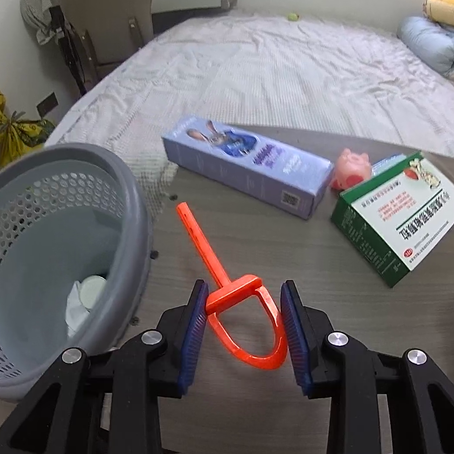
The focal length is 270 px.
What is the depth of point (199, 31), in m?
0.870
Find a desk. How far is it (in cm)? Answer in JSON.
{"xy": [289, 260], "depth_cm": 19.6}
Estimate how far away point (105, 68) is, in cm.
104.3
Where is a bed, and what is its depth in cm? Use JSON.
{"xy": [289, 67], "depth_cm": 63.2}
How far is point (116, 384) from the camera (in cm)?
5.5
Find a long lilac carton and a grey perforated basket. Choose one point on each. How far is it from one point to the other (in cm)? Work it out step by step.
Long lilac carton: at (245, 168), depth ≈ 21.1 cm
Grey perforated basket: at (26, 260), depth ≈ 28.2 cm
Gap in the image plane ≈ 32.3 cm
Depth gap = 28.2 − 21.1 = 7.1 cm
Total distance = √(gap in the image plane² + depth gap²) = √(32.3² + 7.1²) = 33.1 cm
